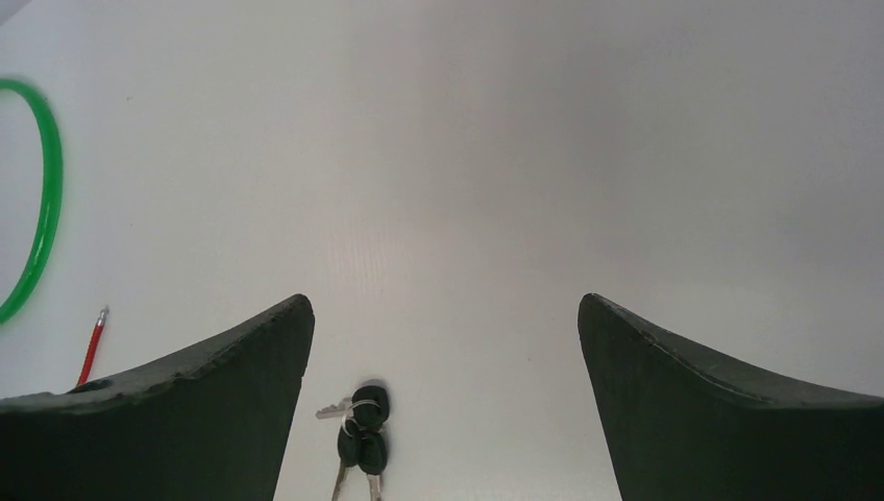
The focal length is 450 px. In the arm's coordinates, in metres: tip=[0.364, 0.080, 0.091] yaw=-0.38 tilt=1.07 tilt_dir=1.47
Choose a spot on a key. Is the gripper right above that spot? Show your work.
Key: at (348, 440)
Spot straight below the gripper: (522, 304)
Offset right in the picture ~ -0.099 m
Offset up in the picture ~ -0.075 m
Picture right, in the arm's axes = (cos(yaw), sin(yaw)) = (cos(-0.38), sin(-0.38)) = (0.929, -0.371)
Picture up, in the arm's axes = (-sin(yaw), cos(yaw)) = (0.371, 0.929)
Move = offset right * picture right + offset up * picture up = -0.099 * (0.929, -0.371) + (-0.075) * (0.371, 0.929) = (-0.120, -0.033) m
Goal = tip + move = (0.364, 0.080) + (-0.120, -0.033) = (0.244, 0.047) m
Distance to move = sqrt((-0.120)**2 + (-0.033)**2) = 0.124 m
Lined up (within 0.02 m)? 0.124 >= 0.02, so no
